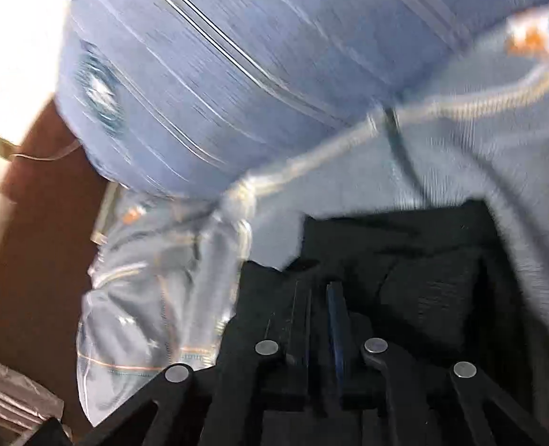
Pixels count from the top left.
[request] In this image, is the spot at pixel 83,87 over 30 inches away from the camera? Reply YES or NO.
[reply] NO
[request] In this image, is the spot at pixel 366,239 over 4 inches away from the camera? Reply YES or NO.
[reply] YES
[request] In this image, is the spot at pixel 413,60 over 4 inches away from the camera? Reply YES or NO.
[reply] YES
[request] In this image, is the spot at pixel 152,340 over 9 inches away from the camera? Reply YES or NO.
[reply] YES
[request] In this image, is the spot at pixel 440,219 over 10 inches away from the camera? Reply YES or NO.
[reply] NO
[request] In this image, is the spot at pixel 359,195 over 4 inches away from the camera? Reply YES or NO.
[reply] YES
